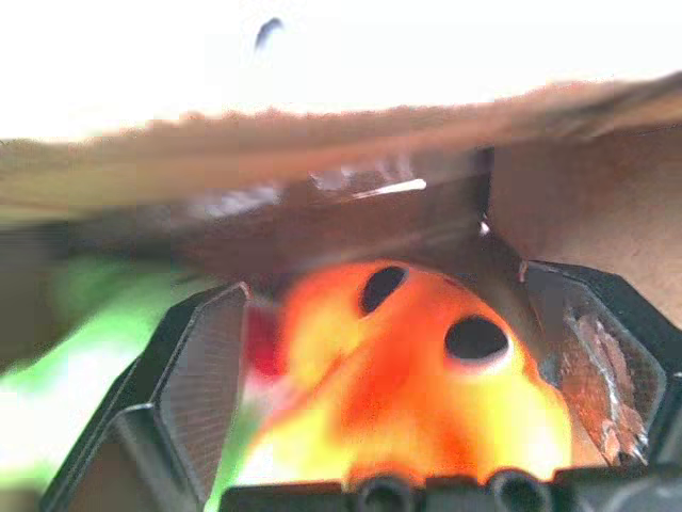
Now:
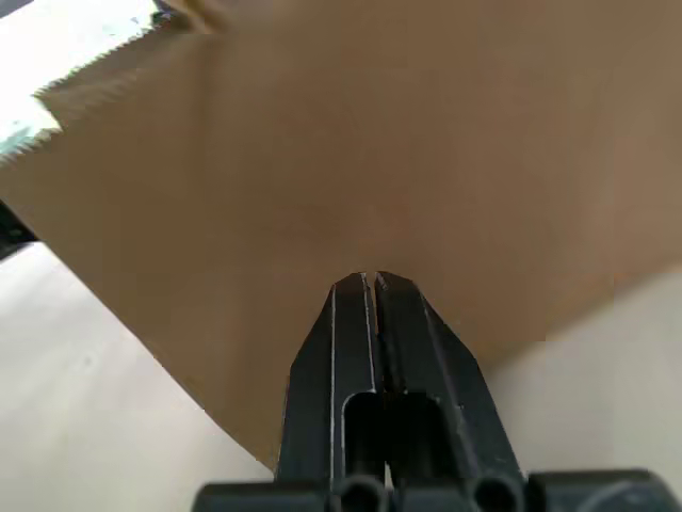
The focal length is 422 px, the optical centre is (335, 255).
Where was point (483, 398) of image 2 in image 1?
on the gripper
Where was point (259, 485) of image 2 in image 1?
on the gripper
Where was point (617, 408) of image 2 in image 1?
out of view
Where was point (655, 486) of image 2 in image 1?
on the gripper
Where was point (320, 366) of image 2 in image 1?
on the gripper
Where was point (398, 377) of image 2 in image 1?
on the gripper
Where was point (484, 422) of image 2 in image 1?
on the gripper
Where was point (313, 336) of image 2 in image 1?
on the gripper
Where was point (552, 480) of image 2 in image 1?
on the gripper
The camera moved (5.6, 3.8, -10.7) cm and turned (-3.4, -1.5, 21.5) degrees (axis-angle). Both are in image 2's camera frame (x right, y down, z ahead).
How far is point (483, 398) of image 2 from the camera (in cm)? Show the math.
Match in image 1: it moves with the camera, so can't triangulate
Depth by eye ≈ 6.2 cm
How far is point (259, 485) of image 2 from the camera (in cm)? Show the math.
Match in image 1: it moves with the camera, so can't triangulate
Depth by eye ≈ 5.3 cm
